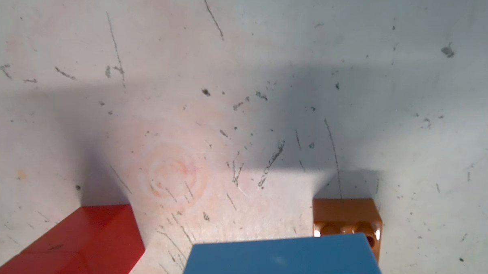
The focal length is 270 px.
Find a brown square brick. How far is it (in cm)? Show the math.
Pixel: (344, 215)
Opposite edges: (313, 230), (381, 230)
Apparent size = 381 - 313 = 68 px
Real size ≈ 3.2 cm
Depth = focal length * real size / apparent size = 270 * 3.2 / 68 = 12.7 cm
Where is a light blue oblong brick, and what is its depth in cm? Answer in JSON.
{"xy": [279, 271], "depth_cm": 8.6}
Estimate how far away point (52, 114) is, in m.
0.144
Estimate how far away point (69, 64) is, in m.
0.134
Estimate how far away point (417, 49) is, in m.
0.118
